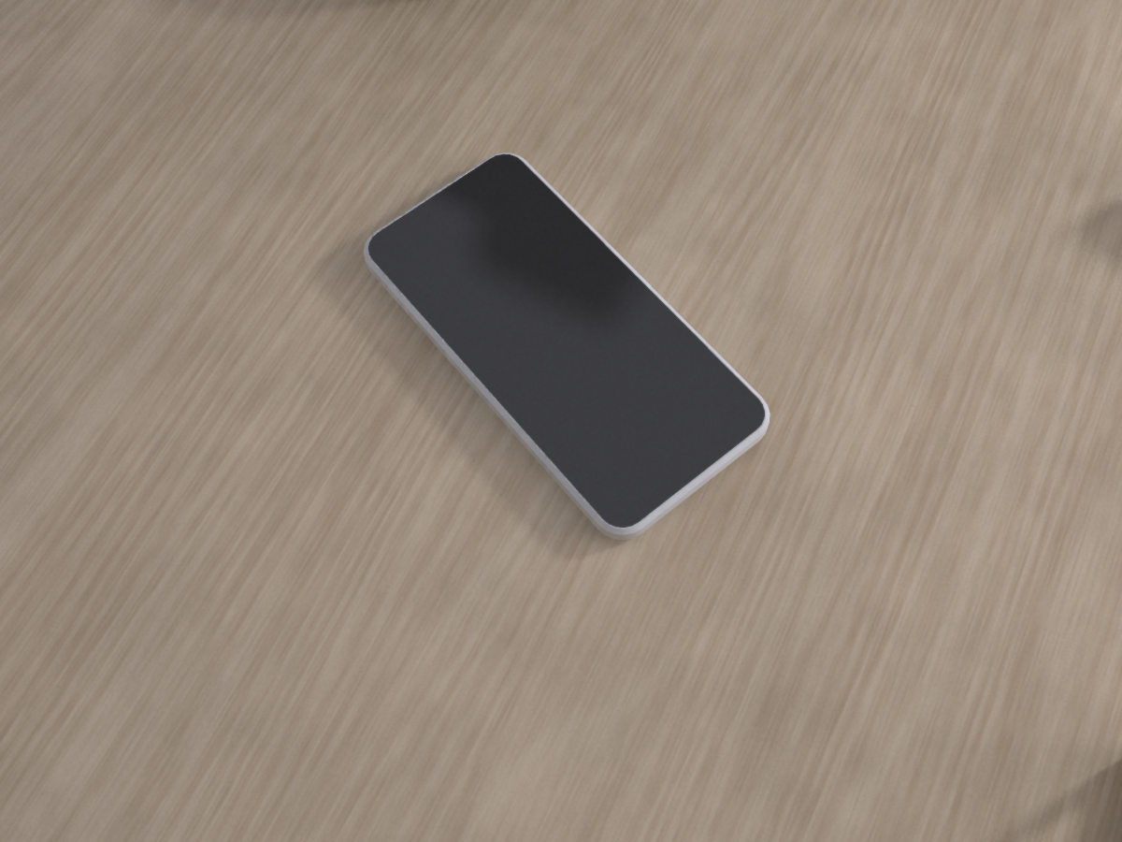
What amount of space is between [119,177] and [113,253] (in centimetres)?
3.6

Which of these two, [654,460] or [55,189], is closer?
[654,460]

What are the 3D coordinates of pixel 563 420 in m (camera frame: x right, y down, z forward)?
(0.001, 0.000, 0.441)

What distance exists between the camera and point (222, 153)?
1.657 feet

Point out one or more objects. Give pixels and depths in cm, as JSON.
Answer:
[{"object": "phone", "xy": [568, 344], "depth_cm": 45.4}]

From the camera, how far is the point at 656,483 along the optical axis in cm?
43.0

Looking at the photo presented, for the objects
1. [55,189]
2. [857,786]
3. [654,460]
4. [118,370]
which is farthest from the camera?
[55,189]

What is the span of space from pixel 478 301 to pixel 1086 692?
0.246 m

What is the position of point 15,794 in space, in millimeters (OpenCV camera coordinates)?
(-173, 118, 397)

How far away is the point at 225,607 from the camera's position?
0.422 m

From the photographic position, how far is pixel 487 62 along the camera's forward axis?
0.523m

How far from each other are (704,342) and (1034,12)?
0.219m

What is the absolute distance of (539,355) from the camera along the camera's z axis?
1.484 ft

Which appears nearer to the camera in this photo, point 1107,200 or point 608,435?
point 608,435

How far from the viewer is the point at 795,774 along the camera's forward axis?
1.295 ft

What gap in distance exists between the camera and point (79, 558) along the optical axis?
431 mm

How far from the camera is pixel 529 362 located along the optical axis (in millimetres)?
451

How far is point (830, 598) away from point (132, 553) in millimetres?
239
